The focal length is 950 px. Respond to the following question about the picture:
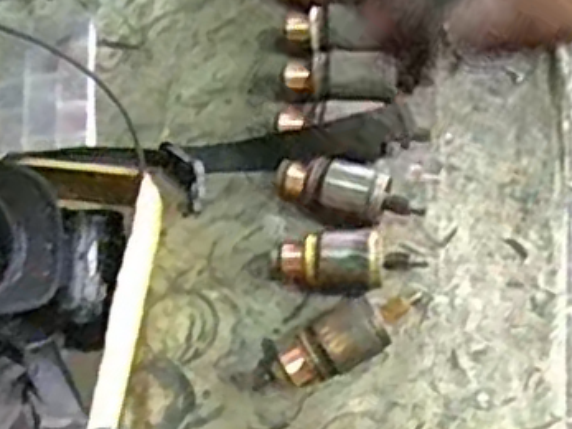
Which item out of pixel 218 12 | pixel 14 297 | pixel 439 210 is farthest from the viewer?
pixel 218 12

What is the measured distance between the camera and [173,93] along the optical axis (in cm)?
96.8

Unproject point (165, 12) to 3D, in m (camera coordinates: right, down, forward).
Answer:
(-0.122, -0.207, 1.007)

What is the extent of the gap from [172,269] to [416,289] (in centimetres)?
22.5

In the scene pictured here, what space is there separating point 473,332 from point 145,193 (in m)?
0.321

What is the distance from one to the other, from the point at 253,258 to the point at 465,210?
0.665ft

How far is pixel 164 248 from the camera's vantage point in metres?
0.899

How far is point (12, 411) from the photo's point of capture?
687 mm

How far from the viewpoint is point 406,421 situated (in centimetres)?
81.3

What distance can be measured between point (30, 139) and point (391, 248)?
362mm

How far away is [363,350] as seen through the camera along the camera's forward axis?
0.797 meters

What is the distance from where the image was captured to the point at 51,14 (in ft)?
3.318

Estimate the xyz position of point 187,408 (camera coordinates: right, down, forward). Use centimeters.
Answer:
(-8.5, 16.8, 83.7)

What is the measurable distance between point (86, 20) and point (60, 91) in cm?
8.6

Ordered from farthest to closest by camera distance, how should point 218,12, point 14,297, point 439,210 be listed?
point 218,12
point 439,210
point 14,297

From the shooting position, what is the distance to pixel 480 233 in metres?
0.871

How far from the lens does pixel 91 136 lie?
0.935 m

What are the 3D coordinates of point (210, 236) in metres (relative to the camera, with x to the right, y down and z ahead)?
(-0.069, 0.021, 0.902)

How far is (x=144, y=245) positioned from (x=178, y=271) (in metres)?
0.039

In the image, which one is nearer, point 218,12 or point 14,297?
point 14,297

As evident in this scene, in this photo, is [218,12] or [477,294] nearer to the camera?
[477,294]

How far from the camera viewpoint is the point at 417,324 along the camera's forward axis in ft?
2.754

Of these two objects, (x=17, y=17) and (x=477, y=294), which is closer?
(x=477, y=294)
